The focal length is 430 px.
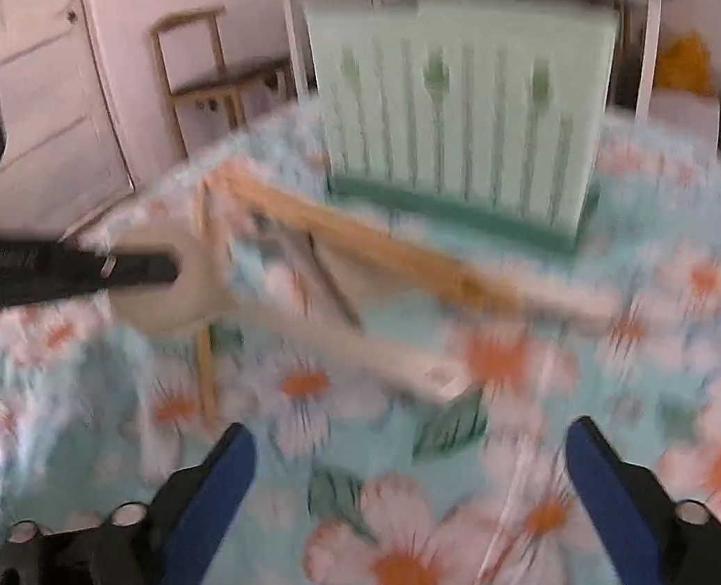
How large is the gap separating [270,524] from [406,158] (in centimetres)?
22.1

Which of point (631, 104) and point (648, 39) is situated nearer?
point (648, 39)

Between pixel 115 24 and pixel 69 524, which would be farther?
pixel 115 24

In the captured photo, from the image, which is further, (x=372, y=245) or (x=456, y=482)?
(x=372, y=245)

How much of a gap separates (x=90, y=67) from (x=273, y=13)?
0.890 metres

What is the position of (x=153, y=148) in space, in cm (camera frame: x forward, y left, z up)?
(161.0, 89.3, 61.6)

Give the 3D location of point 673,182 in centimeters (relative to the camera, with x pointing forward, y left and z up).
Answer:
(27.9, -25.6, 9.7)

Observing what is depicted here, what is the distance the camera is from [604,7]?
1296mm

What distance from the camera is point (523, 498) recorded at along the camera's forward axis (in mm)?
136

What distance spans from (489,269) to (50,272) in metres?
0.224

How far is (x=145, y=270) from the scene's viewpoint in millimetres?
192

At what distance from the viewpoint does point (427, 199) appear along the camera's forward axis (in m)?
0.277

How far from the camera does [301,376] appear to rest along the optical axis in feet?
0.632

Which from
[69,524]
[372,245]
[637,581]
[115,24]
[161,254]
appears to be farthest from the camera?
[115,24]

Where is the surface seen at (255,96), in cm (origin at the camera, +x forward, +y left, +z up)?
(185.8, 51.5, 93.3)

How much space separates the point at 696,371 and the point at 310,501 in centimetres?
18.5

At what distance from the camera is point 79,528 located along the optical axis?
0.462 ft

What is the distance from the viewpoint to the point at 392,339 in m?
0.206

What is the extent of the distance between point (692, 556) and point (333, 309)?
19.4 cm

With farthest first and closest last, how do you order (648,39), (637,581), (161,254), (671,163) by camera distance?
(648,39)
(671,163)
(161,254)
(637,581)

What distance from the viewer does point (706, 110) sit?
45.84 inches

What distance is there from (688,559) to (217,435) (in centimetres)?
17.4

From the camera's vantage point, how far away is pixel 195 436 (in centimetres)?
17.3
